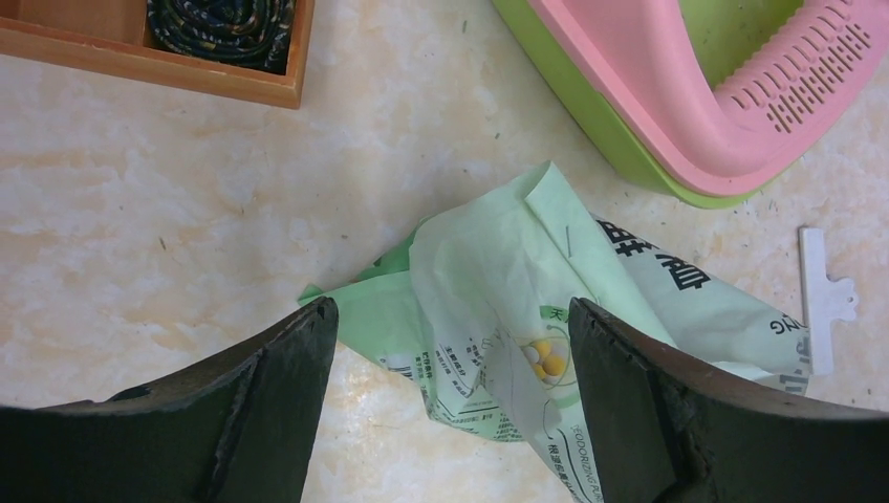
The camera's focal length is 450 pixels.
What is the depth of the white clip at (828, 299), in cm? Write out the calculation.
Real size: about 5.5 cm
Edge pixels: (803, 301), (858, 298)
Size in the image = sqrt((858 - 803)^2 + (301 - 298)^2) = 55 px
Depth = focal length * real size / size in the image = 450 * 5.5 / 55 = 45.0 cm
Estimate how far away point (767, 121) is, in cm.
31.4
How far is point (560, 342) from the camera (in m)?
0.194
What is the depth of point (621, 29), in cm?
27.1
